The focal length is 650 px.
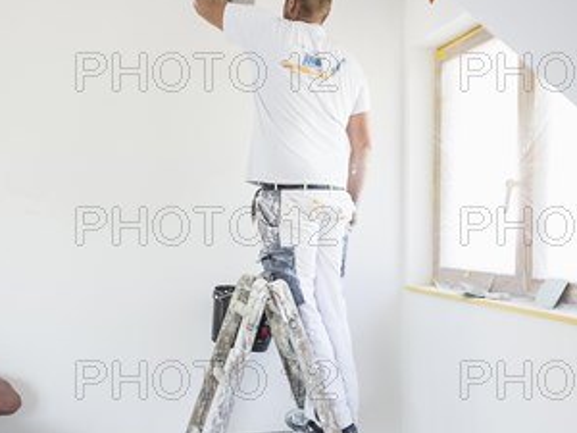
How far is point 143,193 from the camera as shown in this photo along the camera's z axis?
2777 millimetres

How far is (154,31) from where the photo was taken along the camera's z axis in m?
2.82

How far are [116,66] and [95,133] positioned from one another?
0.98ft

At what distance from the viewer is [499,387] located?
2282 mm

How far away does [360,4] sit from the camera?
3.06m

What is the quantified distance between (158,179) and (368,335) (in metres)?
1.19

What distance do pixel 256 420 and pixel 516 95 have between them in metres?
1.70

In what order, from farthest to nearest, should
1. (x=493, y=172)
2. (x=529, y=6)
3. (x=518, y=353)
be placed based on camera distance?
(x=493, y=172) → (x=518, y=353) → (x=529, y=6)

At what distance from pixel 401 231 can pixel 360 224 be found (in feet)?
0.68

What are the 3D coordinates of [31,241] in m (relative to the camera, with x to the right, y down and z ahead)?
(-1.07, 0.10, 2.67)

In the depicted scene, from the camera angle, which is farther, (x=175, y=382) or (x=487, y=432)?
(x=175, y=382)

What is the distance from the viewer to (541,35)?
60cm

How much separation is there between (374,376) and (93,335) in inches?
51.0

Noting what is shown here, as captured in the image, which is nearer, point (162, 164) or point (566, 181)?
point (566, 181)

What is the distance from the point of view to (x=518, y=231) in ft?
8.16

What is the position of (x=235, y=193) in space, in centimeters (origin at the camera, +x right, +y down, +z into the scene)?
(-23, -10, 286)

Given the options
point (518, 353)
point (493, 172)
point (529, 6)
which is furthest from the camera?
point (493, 172)

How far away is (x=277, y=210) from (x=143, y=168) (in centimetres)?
75

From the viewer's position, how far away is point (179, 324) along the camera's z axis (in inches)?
110

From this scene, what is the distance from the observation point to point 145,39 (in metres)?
2.81

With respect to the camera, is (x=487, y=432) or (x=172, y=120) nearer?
(x=487, y=432)

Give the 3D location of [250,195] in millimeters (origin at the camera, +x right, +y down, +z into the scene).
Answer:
(-167, -89, 2871)

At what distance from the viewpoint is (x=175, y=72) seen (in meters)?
2.83
